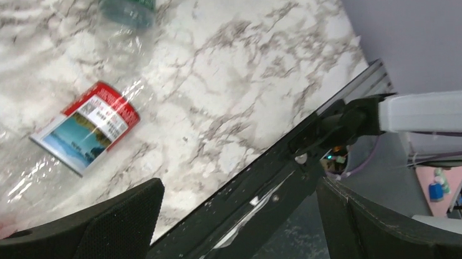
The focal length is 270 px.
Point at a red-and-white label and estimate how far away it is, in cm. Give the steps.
Position in the image: (83, 132)
Opposite edges: (55, 156), (121, 96)
Apparent size = √((121 − 55)² + (156 − 96)²) = 89 px
True size ≈ 8.7 cm
Distance = focal length × true size ÷ apparent size = 270 × 8.7 ÷ 89 = 26.4 cm
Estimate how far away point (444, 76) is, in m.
0.63
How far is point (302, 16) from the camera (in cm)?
56.3
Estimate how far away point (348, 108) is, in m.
0.48
